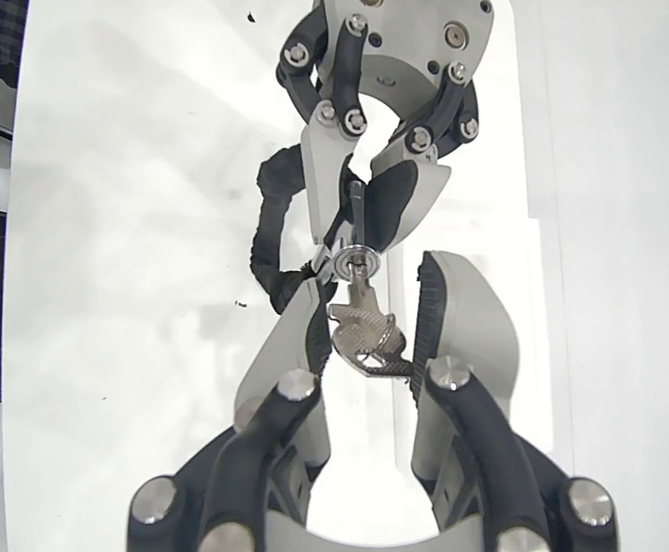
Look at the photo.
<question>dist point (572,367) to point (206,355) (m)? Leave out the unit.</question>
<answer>1.231</answer>
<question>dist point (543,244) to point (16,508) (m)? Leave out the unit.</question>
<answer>1.340</answer>
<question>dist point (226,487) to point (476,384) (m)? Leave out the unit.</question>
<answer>0.051</answer>
